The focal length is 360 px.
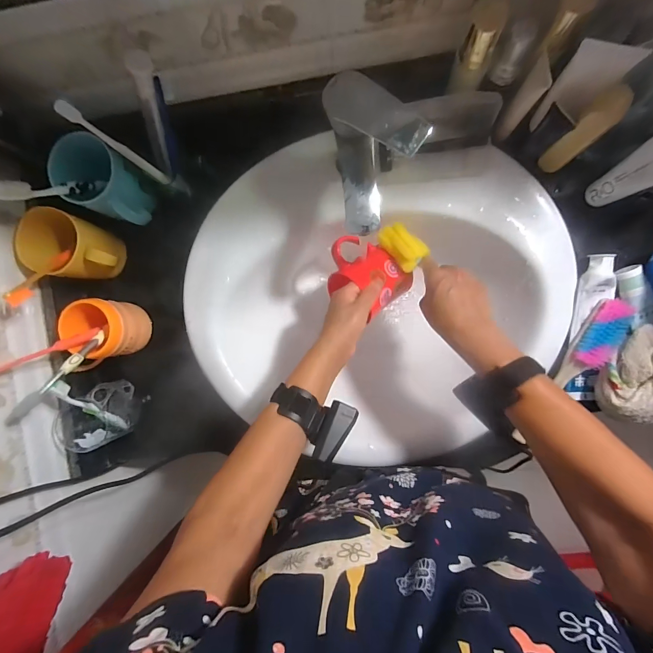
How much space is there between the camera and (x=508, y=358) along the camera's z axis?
343 mm

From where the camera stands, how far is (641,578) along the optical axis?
0.225 meters

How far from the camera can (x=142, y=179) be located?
482mm

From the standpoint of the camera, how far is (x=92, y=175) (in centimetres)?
47.2

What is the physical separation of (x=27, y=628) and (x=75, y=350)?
296 millimetres

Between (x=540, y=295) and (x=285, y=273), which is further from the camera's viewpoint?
(x=285, y=273)

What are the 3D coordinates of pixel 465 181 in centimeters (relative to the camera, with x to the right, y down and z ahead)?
(19.2, -19.7, 49.4)

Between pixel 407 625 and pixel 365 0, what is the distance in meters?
0.519

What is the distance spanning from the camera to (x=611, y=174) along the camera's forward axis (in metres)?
0.422

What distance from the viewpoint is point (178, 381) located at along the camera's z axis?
0.658m

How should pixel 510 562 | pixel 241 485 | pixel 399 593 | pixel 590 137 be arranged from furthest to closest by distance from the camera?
1. pixel 590 137
2. pixel 241 485
3. pixel 510 562
4. pixel 399 593

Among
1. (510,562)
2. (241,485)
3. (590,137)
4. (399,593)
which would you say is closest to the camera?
(399,593)

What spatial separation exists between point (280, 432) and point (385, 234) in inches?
12.17

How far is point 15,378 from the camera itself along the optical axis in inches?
17.54

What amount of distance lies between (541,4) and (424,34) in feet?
0.385

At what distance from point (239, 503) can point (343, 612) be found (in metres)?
0.163

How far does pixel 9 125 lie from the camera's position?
415mm

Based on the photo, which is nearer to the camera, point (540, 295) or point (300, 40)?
point (300, 40)

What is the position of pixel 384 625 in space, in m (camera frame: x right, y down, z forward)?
(0.031, 0.161, 0.184)

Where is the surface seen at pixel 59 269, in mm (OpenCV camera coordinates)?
(-332, -70, 455)

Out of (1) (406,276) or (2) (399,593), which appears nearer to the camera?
(2) (399,593)

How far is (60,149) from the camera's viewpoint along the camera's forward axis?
44.8 cm

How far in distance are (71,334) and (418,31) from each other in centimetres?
56.1
